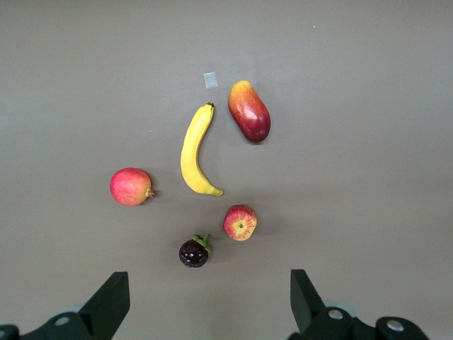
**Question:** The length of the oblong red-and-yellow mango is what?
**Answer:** Roughly 4.5 inches.

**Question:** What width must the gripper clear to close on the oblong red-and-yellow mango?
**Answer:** Roughly 2.5 inches.

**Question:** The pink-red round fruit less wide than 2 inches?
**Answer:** Nope.

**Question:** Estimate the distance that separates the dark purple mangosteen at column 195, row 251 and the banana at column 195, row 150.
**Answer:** Roughly 8.0 inches.

